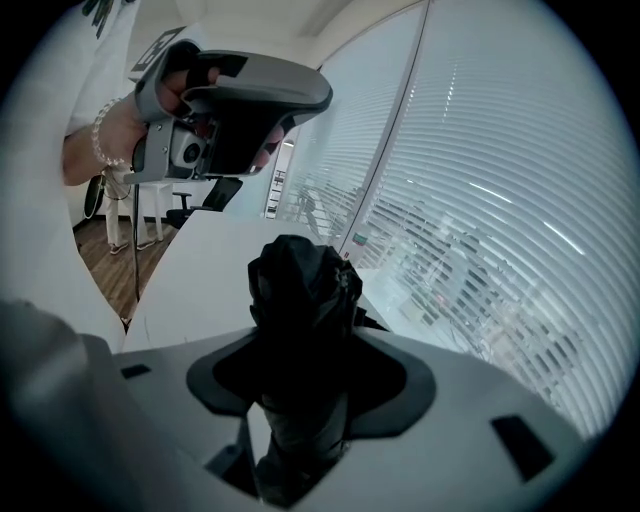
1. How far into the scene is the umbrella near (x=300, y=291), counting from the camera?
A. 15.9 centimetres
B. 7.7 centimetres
B. 7.7 centimetres
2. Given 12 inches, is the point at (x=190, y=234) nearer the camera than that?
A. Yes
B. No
B. No
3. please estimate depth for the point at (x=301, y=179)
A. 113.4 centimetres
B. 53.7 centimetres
A. 113.4 centimetres
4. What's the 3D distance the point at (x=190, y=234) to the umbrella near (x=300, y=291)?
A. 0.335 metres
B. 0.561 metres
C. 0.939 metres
B. 0.561 metres
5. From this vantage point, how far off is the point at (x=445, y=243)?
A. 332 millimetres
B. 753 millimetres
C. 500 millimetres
A. 332 millimetres
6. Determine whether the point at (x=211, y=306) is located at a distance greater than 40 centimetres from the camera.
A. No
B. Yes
A. No
